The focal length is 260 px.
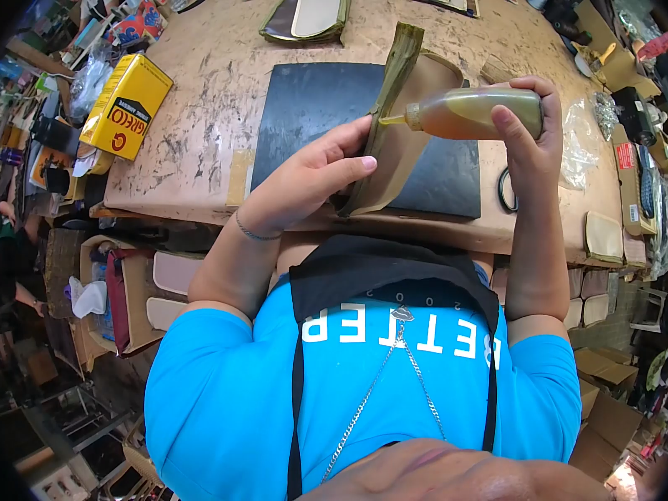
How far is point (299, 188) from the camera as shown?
0.210m

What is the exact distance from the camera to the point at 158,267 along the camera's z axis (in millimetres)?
649

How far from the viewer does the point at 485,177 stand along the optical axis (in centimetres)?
41.2

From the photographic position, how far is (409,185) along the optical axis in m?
0.409

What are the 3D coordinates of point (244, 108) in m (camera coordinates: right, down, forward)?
(-0.186, -0.289, 0.445)

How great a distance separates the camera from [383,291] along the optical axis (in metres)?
0.257

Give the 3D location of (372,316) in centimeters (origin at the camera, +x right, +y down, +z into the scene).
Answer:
(3.6, 6.3, 23.9)

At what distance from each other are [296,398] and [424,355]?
120 mm

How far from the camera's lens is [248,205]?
0.235 meters

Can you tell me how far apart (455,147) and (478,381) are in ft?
1.250

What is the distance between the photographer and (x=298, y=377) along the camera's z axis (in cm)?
18.8

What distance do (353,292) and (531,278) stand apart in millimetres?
224

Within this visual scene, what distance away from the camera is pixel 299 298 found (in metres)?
0.256

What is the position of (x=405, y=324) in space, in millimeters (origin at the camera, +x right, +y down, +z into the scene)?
(69, 72, 237)

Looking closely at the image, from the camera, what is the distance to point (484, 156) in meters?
0.412
